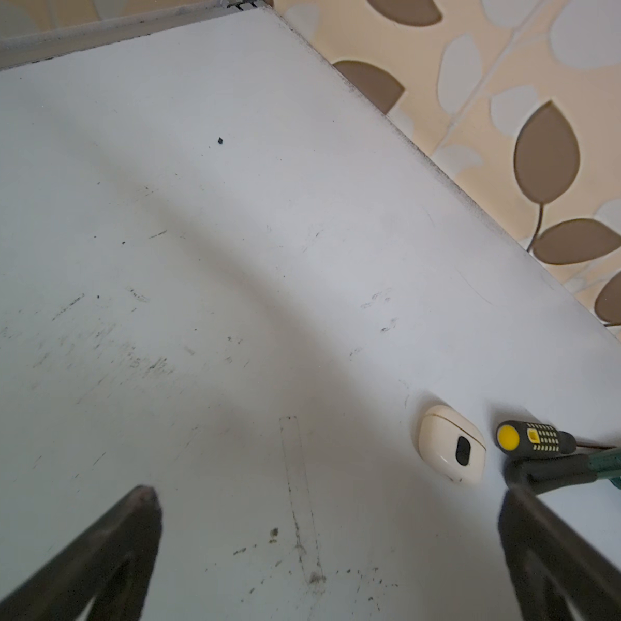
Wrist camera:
L/R offset to the black-and-yellow screwdriver at column 523, row 438 from the tips in centimetres? Return JSON. Positive means right.
Answer: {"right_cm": 15.5}
How far does the hand need to go straight ahead to be even with the black-and-yellow screwdriver at column 523, row 438 in centimetres? Return JSON.
Answer: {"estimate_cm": 14.0}
